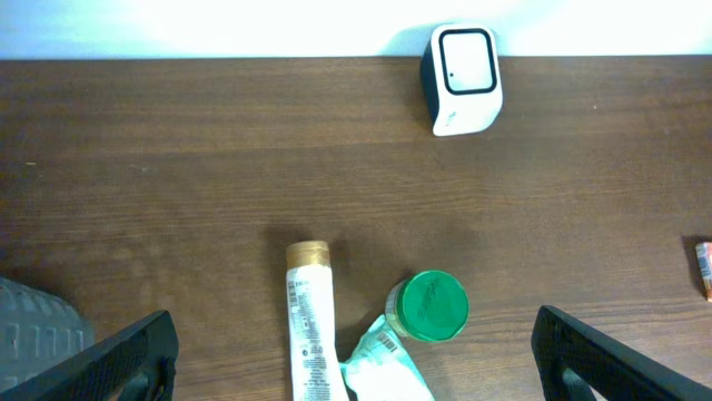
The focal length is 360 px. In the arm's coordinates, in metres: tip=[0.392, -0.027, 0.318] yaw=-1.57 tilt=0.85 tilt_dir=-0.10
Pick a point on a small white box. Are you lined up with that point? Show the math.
Small white box: pixel (461, 81)
Going straight down, the gripper lands at: (323, 342)
Offset right in the picture ≈ 0.159 m
Offset up in the picture ≈ 0.308 m
Picture right, in the arm's axes = (cos(yaw), sin(yaw)) = (cos(-1.57), sin(-1.57)) = (0.001, -1.000)
Picture up, in the arm's axes = (-sin(yaw), cos(yaw)) = (1.000, 0.001)
Move = offset right × picture right + offset up × picture up = 0.159 × (0.001, -1.000) + 0.308 × (1.000, 0.001) = (0.308, -0.159) m
Target = tip + move = (0.392, -0.027) + (0.308, -0.159) = (0.700, -0.186) m
Length of the move = √(0.308² + (-0.159)²) = 0.347 m
Lined up (within 0.02 m)? 0.347 ≥ 0.02, so no
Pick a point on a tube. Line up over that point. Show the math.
Tube: pixel (317, 382)
Going straight down, the gripper lands at: (323, 342)
Offset right in the picture ≈ -0.004 m
Offset up in the picture ≈ -0.037 m
Picture right, in the arm's axes = (cos(yaw), sin(yaw)) = (cos(-1.57), sin(-1.57)) = (0.001, -1.000)
Picture up, in the arm's axes = (-sin(yaw), cos(yaw)) = (1.000, 0.001)
Move = offset right × picture right + offset up × picture up = -0.004 × (0.001, -1.000) + (-0.037) × (1.000, 0.001) = (-0.037, 0.004) m
Target = tip + move = (0.392, -0.027) + (-0.037, 0.004) = (0.355, -0.023) m
Length of the move = √((-0.037)² + 0.004²) = 0.037 m
Lined up already (within 0.02 m)? 0.037 ≥ 0.02, so no
